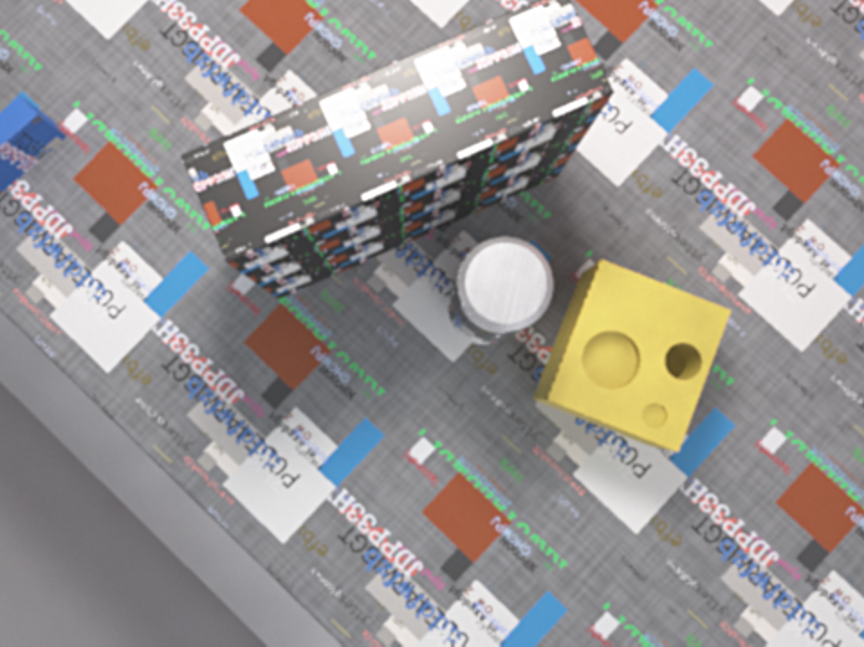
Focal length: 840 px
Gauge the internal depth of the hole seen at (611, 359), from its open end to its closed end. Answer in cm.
1

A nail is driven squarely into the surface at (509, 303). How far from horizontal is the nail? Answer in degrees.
90

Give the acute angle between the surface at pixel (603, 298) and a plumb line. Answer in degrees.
90

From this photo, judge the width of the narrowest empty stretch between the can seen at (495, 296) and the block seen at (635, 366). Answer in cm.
3

